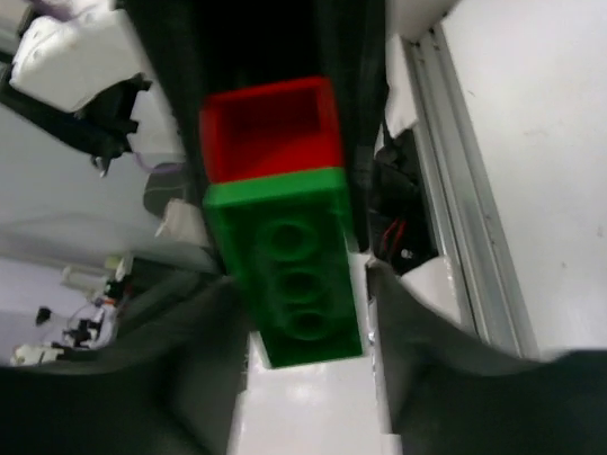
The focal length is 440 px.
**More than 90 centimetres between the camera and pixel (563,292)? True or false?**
false

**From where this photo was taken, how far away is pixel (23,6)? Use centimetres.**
63.5 centimetres or so.

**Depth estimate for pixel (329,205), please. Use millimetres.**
I'd say 105 millimetres.

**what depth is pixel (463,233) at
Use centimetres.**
48.1 centimetres or so.

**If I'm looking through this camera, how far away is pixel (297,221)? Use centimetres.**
It's roughly 10.9 centimetres from the lens.

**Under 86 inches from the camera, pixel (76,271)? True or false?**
false

